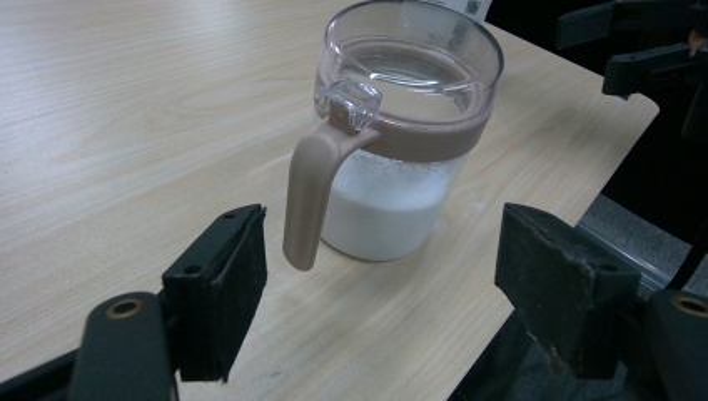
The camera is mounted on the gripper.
[request] Could you estimate how far the jar at x=401, y=167 is from the camera?
[reply] 152 millimetres.
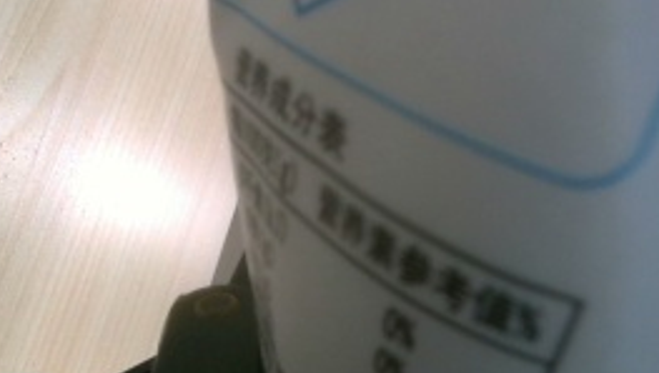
[request] Could you estimate how far point x=181, y=199 is from the camera?
[reply] 351 millimetres.
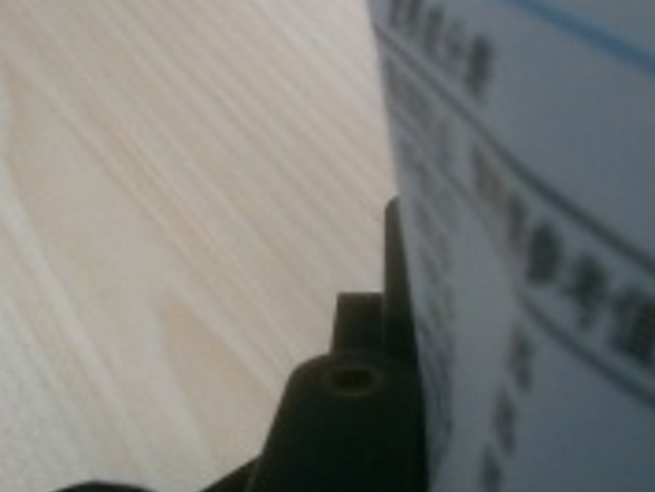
[request] Could you estimate how far point x=24, y=405 is from the camera?
[reply] 167 millimetres.
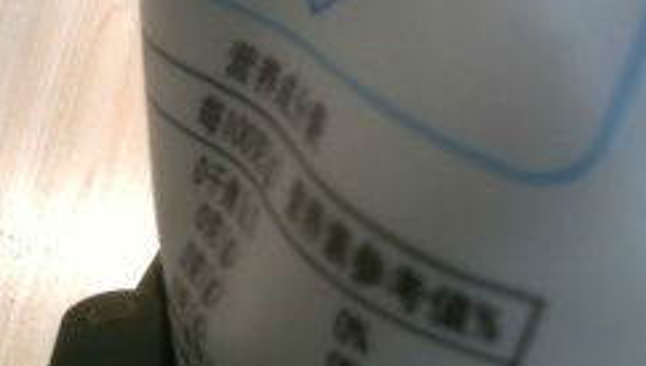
[request] Could you estimate how far point x=12, y=134 is from the camera?
[reply] 180 millimetres.
